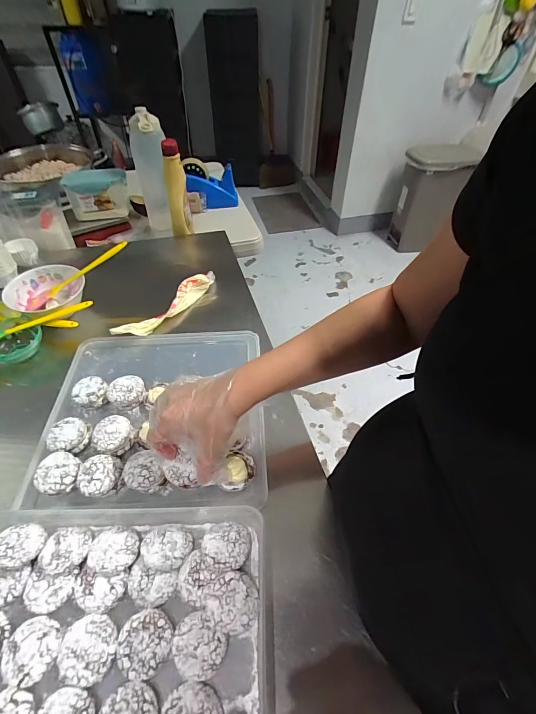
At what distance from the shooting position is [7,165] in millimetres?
1088

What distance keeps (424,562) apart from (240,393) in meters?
0.247

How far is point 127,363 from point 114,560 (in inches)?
11.47

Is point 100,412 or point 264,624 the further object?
point 100,412

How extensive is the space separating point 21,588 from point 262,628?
241 millimetres

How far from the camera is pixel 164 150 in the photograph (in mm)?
764

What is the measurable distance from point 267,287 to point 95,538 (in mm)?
1734

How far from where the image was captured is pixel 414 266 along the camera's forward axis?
34.3 cm

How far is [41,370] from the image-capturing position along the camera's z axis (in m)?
0.575

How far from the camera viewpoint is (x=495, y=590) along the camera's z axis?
303mm

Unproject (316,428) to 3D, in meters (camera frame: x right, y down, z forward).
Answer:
(0.193, 0.280, 1.376)

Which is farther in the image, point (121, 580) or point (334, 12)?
point (334, 12)

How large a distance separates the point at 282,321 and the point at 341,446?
0.763 meters

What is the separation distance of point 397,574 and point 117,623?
0.276 metres

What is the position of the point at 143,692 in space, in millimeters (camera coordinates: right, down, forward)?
(-105, 284, 292)

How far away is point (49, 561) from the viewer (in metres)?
0.346

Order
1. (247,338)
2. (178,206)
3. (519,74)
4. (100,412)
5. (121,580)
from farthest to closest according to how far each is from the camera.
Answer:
(519,74) → (178,206) → (247,338) → (100,412) → (121,580)

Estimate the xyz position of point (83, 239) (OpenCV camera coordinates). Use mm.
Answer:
(-457, -292, 865)

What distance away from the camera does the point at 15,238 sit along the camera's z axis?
72.7cm

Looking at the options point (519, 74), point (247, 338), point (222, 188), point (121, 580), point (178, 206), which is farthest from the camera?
point (519, 74)

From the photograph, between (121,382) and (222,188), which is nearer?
(121,382)

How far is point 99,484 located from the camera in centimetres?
39.9

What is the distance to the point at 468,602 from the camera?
1.011ft
